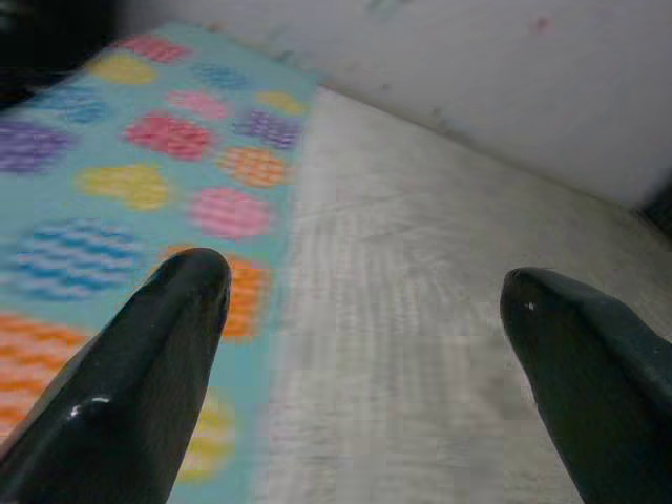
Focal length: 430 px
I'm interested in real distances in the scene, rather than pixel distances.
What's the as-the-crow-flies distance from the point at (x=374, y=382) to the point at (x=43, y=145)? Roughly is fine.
59 centimeters
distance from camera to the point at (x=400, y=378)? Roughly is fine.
57 centimeters
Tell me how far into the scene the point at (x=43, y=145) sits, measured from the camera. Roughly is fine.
63 centimeters
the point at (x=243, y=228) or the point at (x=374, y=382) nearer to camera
the point at (x=374, y=382)
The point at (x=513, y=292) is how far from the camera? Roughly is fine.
10 centimeters
